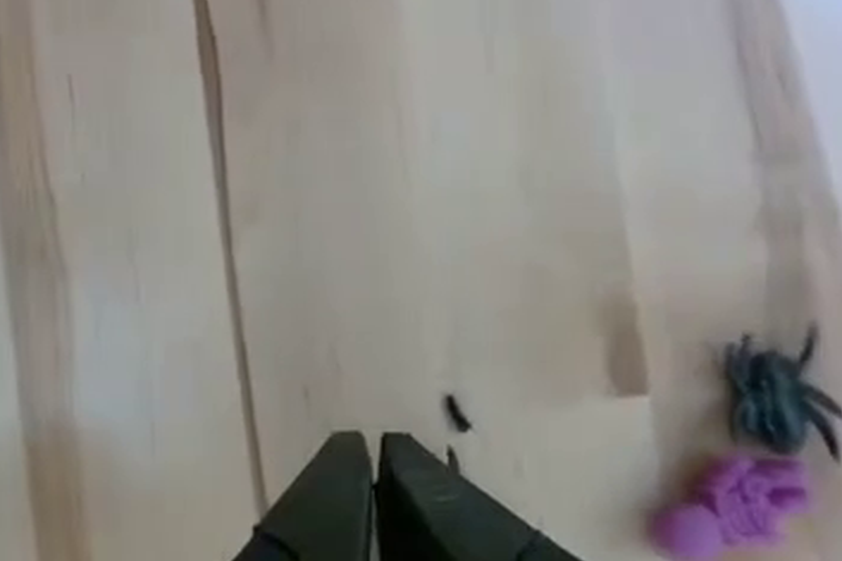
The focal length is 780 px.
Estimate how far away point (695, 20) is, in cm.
17.4
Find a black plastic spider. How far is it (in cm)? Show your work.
Pixel: (781, 402)
Opposite edges: (733, 399), (823, 391)
Apparent span = √((823 - 733)² + (399 - 391)²) = 90 px
Real span ≈ 2.0 cm
Depth = focal length · real span / apparent span = 780 · 2.0 / 90 = 17.3 cm
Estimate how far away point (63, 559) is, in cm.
15.1
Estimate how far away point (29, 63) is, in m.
0.16
